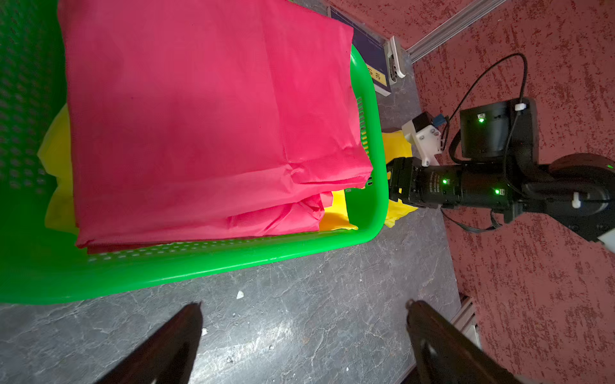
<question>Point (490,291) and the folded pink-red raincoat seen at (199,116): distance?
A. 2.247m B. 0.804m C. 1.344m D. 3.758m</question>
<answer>B.</answer>
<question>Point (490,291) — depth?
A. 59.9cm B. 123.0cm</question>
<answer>A.</answer>
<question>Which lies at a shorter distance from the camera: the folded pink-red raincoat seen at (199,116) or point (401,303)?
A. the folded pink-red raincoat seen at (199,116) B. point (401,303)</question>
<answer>A.</answer>
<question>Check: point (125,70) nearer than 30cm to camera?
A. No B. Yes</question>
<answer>B.</answer>
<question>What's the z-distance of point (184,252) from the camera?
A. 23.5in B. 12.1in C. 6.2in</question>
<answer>C.</answer>
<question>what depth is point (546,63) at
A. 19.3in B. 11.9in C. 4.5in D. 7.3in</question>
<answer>A.</answer>
